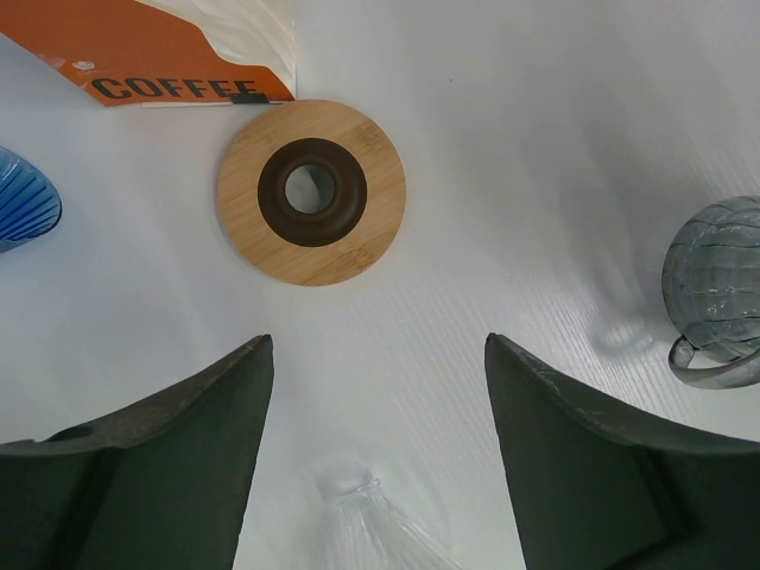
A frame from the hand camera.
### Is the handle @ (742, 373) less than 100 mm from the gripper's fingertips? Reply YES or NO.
NO

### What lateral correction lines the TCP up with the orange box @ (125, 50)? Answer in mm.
Left: 132 mm

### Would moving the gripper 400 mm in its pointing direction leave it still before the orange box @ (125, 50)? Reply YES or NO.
NO

